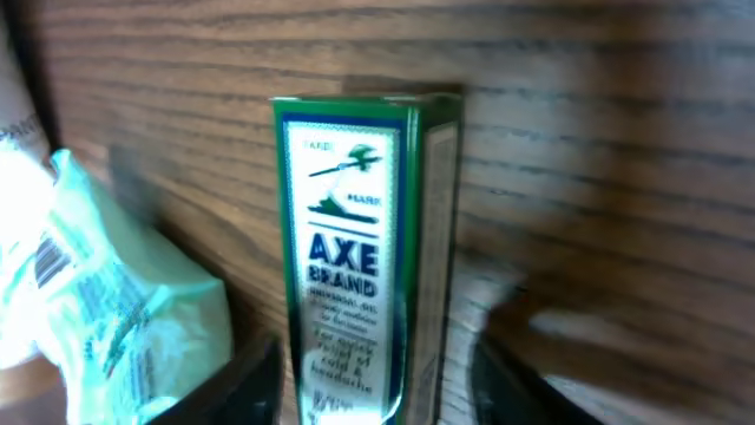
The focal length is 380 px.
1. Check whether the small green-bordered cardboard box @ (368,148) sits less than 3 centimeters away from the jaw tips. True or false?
False
